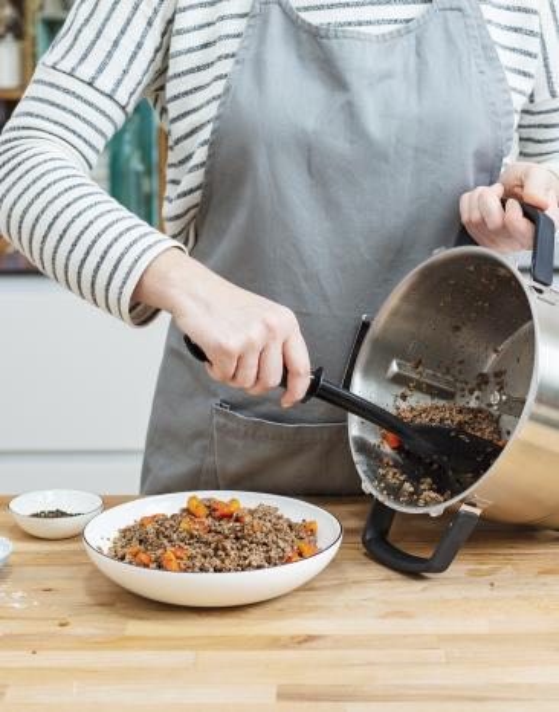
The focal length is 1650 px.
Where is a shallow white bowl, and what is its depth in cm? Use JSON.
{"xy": [210, 582], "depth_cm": 134.0}
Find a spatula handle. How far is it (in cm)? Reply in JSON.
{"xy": [344, 401], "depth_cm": 144.3}
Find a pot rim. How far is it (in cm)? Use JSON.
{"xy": [529, 396], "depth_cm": 136.0}
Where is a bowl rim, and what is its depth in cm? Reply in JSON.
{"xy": [191, 575], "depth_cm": 133.7}
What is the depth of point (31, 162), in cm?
148.7
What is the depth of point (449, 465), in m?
1.478
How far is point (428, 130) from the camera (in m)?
1.574
